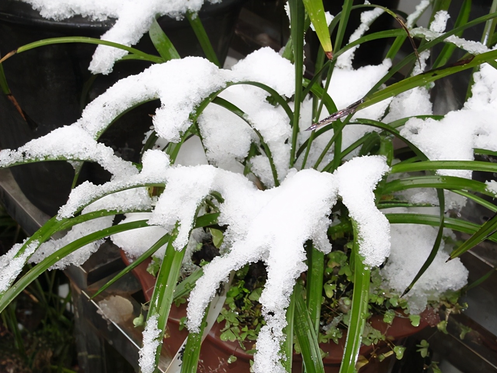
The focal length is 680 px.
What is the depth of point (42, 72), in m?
0.662
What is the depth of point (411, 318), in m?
0.624
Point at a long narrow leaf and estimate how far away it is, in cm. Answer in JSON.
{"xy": [435, 244], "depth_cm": 57.7}
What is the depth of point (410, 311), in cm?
63.5
